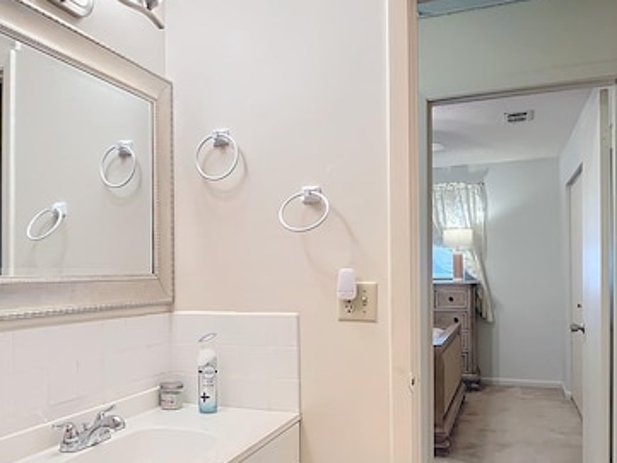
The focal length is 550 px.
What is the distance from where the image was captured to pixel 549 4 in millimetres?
2370

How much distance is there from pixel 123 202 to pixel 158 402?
63cm

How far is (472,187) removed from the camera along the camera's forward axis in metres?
6.01

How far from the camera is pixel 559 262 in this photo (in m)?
5.65

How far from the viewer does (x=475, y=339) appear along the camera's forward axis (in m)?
5.85

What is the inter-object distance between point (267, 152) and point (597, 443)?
2.03 meters

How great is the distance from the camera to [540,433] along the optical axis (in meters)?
4.08

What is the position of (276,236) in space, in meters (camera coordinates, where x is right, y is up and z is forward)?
(-0.10, -0.02, 1.69)

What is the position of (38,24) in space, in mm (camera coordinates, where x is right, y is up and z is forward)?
(-662, 503, 1335)

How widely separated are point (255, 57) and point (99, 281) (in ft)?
2.76

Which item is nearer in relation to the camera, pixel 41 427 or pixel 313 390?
pixel 41 427

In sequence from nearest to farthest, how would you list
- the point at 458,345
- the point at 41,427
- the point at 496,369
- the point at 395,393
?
the point at 41,427, the point at 395,393, the point at 458,345, the point at 496,369

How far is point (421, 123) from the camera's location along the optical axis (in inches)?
97.2

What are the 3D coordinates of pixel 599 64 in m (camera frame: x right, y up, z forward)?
(1.15, 0.66, 2.29)

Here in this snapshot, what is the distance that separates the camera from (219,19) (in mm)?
1800

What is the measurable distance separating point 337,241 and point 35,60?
0.93 meters

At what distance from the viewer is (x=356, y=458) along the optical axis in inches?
62.5

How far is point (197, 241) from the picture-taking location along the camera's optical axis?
1.78 meters

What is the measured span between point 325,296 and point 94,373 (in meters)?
0.69

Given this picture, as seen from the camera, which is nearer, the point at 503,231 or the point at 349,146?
the point at 349,146

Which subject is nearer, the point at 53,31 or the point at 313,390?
the point at 53,31

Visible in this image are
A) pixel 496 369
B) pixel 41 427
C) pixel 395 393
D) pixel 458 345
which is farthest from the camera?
pixel 496 369

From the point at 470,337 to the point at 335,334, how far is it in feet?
14.4
